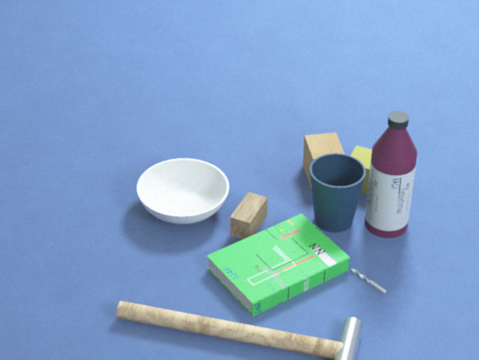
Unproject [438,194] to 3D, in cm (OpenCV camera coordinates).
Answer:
(32.1, 2.4, 188.1)

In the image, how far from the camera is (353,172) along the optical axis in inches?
70.83

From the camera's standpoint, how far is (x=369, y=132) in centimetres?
201.2

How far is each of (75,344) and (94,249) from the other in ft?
0.646

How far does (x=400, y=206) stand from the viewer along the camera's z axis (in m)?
1.760

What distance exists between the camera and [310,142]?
1.886 m

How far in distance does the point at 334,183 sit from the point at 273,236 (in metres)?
0.142

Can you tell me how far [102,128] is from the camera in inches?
79.21

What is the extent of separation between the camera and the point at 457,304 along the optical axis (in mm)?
1686

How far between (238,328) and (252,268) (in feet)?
0.396

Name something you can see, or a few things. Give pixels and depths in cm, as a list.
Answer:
- block (248,216): 177.7 cm
- bottle (391,179): 172.5 cm

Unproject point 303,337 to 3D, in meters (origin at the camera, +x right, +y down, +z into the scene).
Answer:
(0.088, 0.215, 1.596)

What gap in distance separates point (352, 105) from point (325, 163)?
0.302 meters

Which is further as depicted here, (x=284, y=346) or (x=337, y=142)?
(x=337, y=142)

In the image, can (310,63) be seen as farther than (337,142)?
Yes

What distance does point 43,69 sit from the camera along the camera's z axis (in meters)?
2.155

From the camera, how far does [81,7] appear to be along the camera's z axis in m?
2.332

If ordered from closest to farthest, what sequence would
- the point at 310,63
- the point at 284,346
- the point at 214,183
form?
the point at 284,346
the point at 214,183
the point at 310,63
